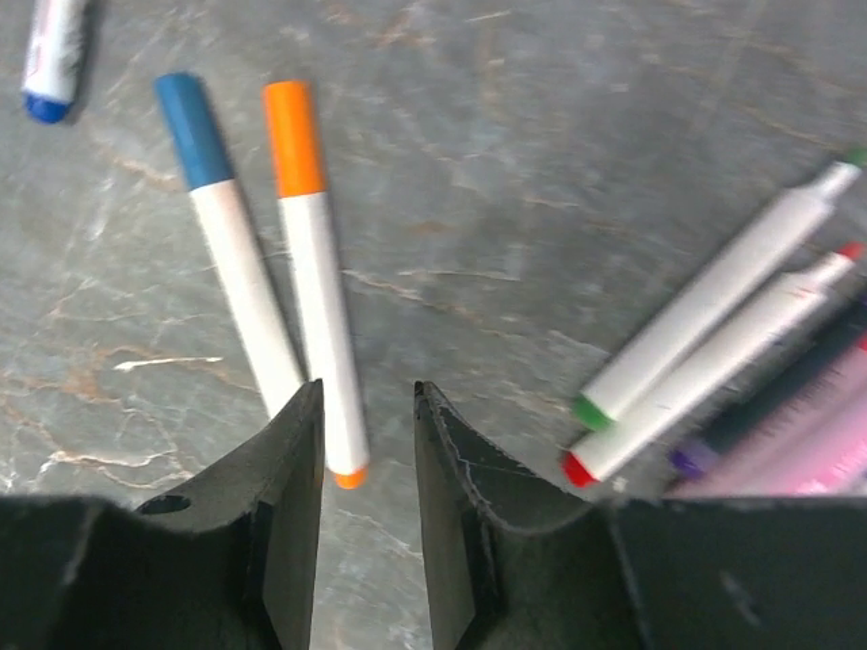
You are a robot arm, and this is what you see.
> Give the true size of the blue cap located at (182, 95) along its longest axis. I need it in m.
0.030 m
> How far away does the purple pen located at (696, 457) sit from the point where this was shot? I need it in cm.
19.1 cm
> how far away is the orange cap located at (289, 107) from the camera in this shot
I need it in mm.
158 mm
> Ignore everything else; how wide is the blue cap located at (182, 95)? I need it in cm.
1.2 cm
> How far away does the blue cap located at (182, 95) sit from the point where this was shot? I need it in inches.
6.2 in
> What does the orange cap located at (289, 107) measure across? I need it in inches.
0.5 in
